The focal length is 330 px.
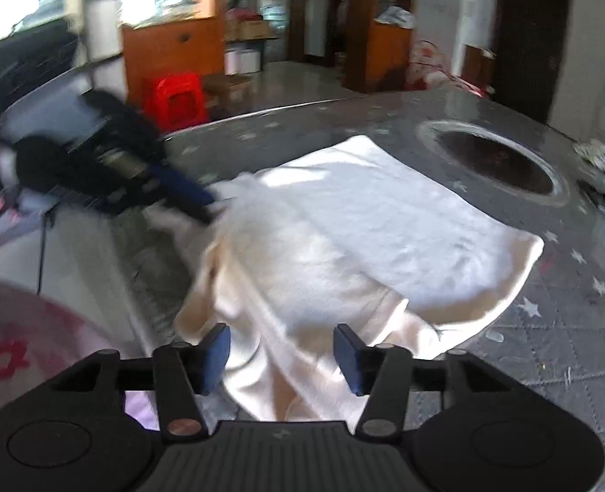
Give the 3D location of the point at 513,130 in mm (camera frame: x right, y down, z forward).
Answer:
(544, -294, 686)

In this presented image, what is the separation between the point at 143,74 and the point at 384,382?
2.182 m

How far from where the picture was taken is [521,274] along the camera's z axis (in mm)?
255

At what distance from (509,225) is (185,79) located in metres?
1.867

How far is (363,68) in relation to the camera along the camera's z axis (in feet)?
10.333

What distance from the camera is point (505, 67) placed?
11.015 ft

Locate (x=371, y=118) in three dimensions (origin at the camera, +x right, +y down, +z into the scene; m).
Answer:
(0.131, -0.238, 0.580)

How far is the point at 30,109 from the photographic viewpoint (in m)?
0.156

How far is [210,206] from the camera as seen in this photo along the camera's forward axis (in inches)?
8.97

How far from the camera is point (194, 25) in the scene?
1760mm

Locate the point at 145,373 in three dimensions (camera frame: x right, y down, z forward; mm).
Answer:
(-42, 34, 77)

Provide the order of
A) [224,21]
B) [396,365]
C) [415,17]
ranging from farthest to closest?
[415,17]
[224,21]
[396,365]

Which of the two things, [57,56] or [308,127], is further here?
[308,127]

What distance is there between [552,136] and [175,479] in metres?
1.109

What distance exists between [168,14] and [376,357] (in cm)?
239.7

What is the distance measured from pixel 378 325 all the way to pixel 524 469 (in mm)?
165

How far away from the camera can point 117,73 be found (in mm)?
1521

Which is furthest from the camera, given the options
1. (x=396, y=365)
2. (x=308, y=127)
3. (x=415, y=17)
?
(x=415, y=17)

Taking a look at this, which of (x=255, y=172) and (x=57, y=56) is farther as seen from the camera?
(x=255, y=172)

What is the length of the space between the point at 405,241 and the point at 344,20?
12.550 ft

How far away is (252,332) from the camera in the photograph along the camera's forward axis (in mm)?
198

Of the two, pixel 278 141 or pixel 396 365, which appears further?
pixel 278 141

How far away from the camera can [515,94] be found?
3438 millimetres
